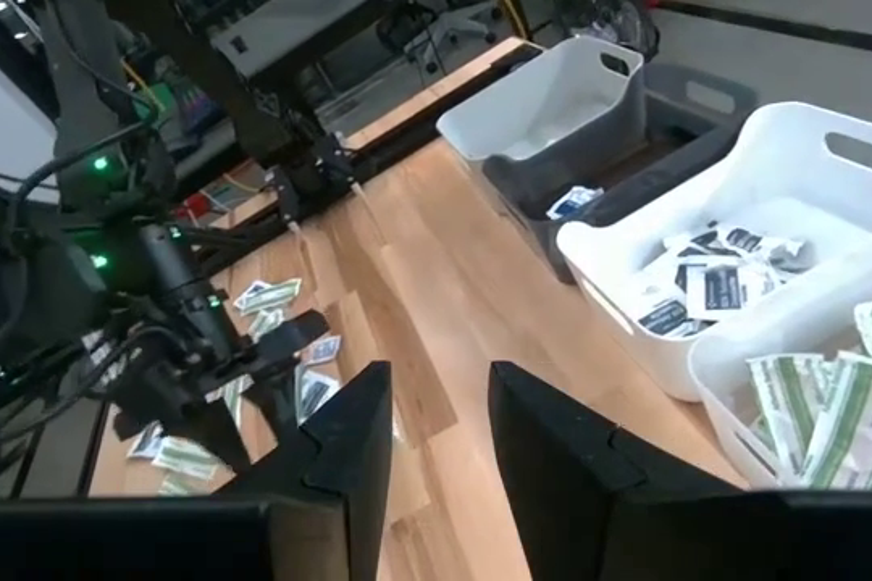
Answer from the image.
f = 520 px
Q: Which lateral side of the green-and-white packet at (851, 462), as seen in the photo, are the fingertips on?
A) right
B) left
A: B)
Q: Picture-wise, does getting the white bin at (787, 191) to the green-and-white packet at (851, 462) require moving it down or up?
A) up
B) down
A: B)
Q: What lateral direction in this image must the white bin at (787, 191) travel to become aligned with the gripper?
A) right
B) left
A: B)
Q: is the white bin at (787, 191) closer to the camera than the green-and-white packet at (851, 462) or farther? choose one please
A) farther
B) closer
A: A)
